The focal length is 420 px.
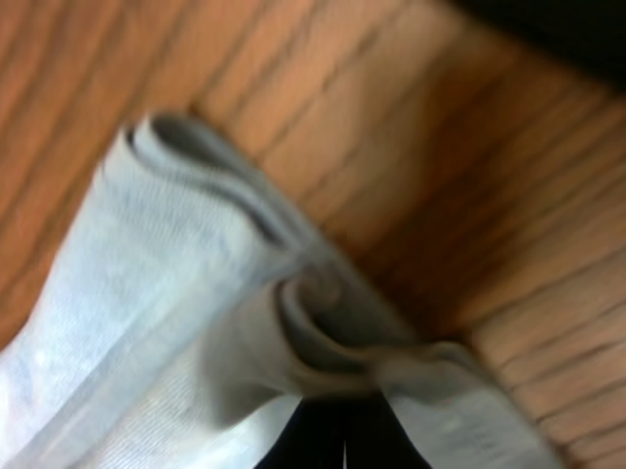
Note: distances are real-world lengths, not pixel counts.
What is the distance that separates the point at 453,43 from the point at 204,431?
108 millimetres

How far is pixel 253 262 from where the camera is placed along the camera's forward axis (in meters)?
0.094

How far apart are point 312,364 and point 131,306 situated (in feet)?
0.154

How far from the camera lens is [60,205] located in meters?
0.109

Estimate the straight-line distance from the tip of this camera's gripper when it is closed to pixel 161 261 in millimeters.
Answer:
50

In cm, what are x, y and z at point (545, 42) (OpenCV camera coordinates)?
(3.8, -3.2, 6.7)

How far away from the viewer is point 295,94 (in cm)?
8.3

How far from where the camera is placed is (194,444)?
0.116 meters

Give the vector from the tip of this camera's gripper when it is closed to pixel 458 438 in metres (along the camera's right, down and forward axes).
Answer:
(0.027, 0.013, 0.000)

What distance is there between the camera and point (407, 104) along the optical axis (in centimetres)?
7.7

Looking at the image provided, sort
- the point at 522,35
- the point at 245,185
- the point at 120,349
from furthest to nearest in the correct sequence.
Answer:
1. the point at 120,349
2. the point at 245,185
3. the point at 522,35

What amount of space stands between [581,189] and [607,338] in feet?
0.102

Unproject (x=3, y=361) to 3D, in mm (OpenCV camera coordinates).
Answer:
(-91, 38, 131)

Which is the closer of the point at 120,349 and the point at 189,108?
the point at 189,108

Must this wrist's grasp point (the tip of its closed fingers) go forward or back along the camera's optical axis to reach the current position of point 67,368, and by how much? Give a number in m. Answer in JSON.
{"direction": "forward", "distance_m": 0.025}

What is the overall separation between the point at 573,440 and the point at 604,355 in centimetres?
2.3

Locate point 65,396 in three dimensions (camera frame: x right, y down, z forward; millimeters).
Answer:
(-69, 46, 123)

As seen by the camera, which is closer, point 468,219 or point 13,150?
point 468,219

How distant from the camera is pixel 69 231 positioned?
11.1 cm

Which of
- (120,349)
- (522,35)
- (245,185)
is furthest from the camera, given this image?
(120,349)

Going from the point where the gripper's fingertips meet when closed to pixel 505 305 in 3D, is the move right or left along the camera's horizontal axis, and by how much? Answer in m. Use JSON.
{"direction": "right", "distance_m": 0.033}

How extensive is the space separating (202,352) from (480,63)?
87 mm

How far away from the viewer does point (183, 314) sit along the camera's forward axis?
10.3 cm

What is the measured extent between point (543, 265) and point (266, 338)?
0.060 metres

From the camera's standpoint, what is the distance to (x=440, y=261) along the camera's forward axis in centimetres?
8.5

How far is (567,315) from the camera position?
0.081m

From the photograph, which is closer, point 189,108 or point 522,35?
point 522,35
